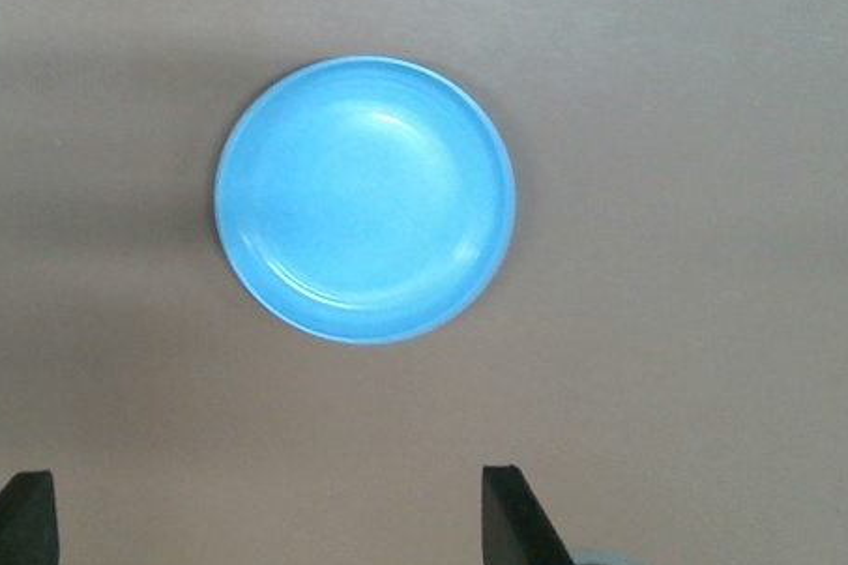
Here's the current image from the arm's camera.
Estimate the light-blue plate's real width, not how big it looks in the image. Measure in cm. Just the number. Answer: 20
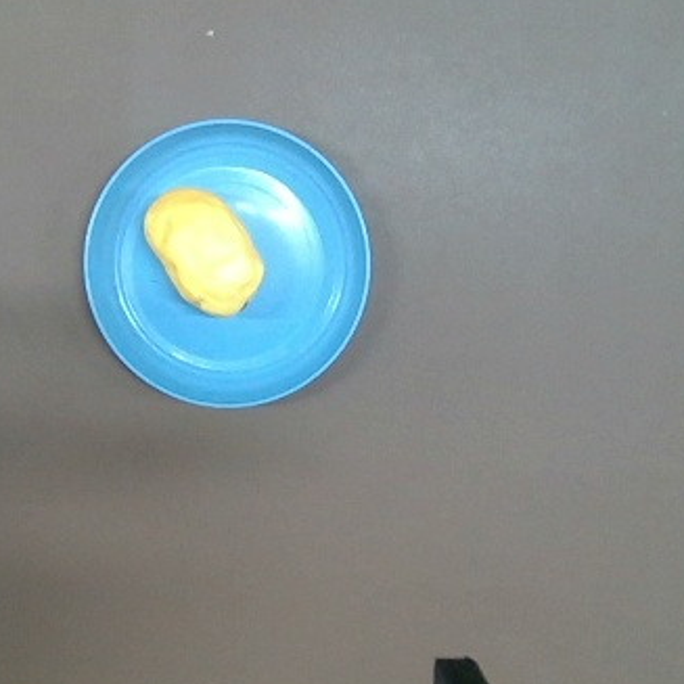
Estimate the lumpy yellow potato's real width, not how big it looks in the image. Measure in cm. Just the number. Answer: 6
